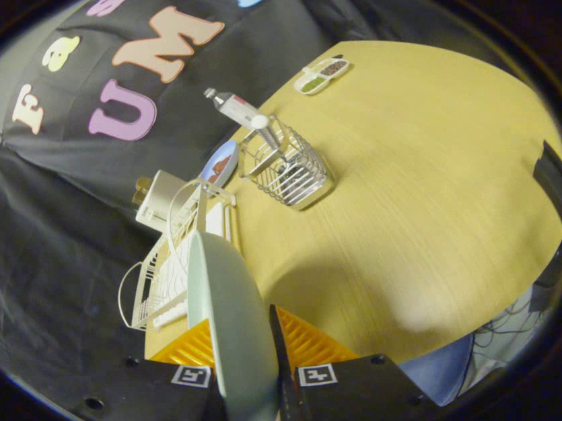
How far is the point at 434,259 located from the point at 258,86, in metres? Answer: Approx. 0.825 m.
What's the depth to the point at 314,288, in metres? Answer: Approx. 0.218 m.
Does the point at 206,110 fall at a range of less than 2 m from the camera? True or false? Answer: True.
What's the depth to the point at 258,86, in metres? Answer: Approx. 0.702 m.
At what distance from the camera does the point at 434,259 appear, in metres? Answer: Approx. 0.152 m.
The point at 194,86 and the point at 408,245: which of them is farther from the lens? Answer: The point at 194,86.
Compute the norm of the vector from the point at 194,86 to the point at 314,288. Use metres. Answer: Approx. 0.835 m.
